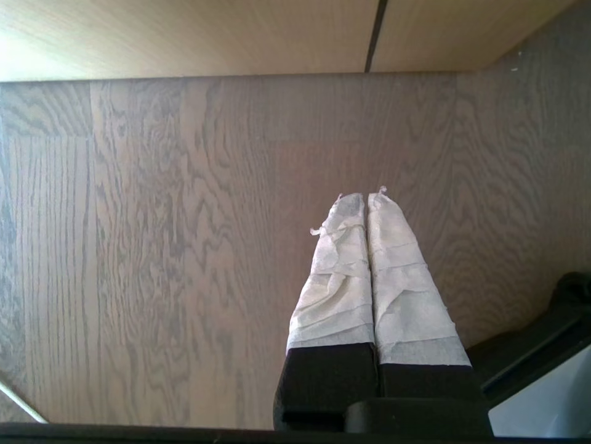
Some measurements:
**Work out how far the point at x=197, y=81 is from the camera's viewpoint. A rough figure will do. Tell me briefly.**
Roughly 56 centimeters.

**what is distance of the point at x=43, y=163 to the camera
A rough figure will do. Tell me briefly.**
60 centimeters, roughly.

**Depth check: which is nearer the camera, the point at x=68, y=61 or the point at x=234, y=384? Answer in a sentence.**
The nearer one is the point at x=68, y=61.

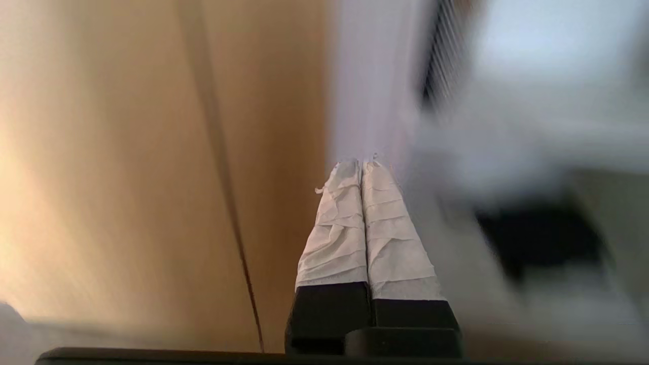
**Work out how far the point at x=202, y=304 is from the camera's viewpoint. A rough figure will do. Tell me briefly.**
Roughly 70 centimeters.

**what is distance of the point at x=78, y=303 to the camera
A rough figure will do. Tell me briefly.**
77 centimeters, roughly.

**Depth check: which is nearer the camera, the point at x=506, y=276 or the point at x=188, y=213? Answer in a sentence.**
The nearer one is the point at x=188, y=213.

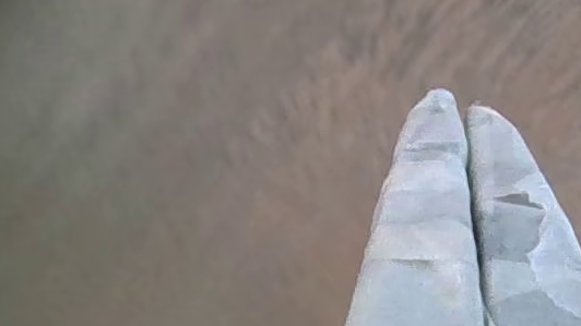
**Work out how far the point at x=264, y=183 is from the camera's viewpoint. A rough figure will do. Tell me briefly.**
Roughly 63 centimeters.

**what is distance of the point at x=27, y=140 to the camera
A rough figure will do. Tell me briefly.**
60 centimeters, roughly.

